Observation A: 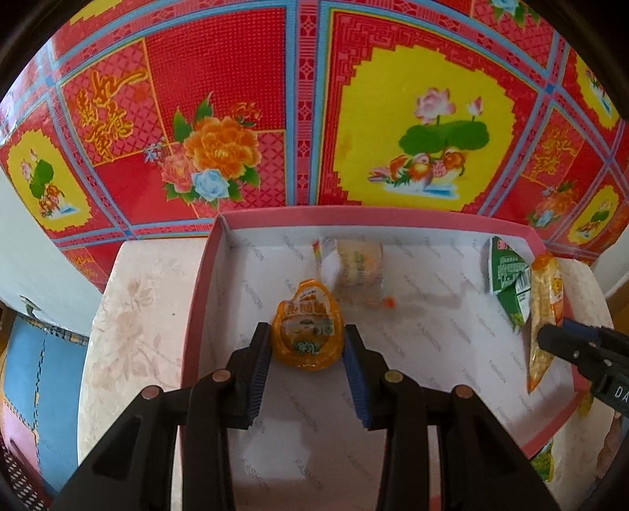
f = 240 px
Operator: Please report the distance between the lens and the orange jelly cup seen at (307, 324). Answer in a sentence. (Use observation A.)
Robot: In camera coordinates, the orange jelly cup seen at (307, 324) has a depth of 11.3cm.
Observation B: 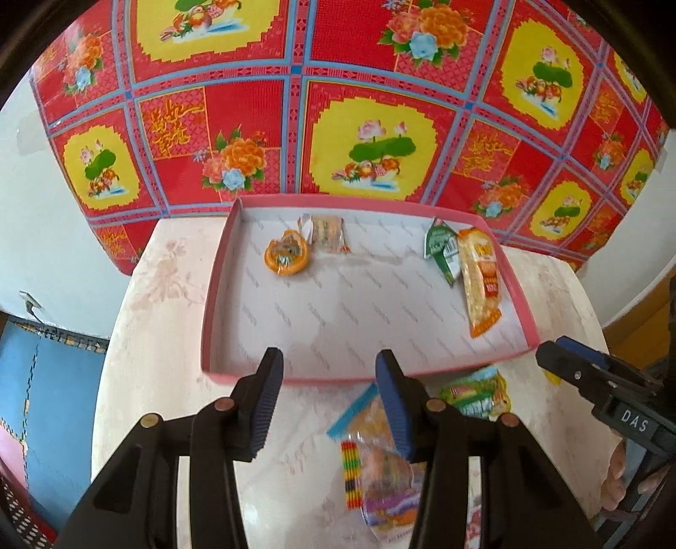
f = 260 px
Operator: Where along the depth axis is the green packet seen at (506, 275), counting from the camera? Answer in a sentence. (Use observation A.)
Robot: The estimated depth of the green packet seen at (506, 275) from the camera is 13.0cm.
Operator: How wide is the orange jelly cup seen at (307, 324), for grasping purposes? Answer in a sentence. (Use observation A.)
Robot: The orange jelly cup seen at (307, 324) is roughly 3.6cm across.
